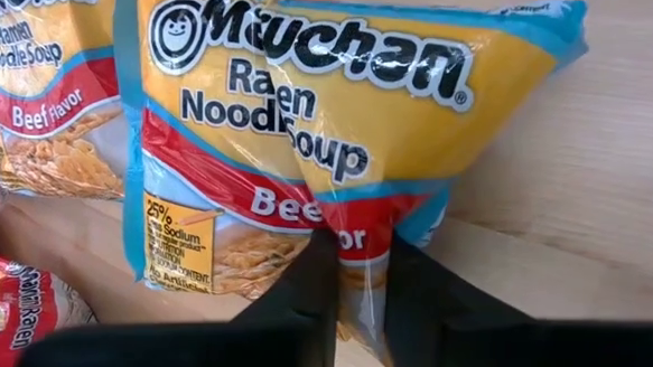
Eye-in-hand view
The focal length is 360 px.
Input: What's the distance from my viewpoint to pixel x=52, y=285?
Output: ~230 millimeters
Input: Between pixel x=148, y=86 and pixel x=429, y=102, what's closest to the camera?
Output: pixel x=429, y=102
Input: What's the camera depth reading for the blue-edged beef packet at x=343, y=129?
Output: ~84 millimeters
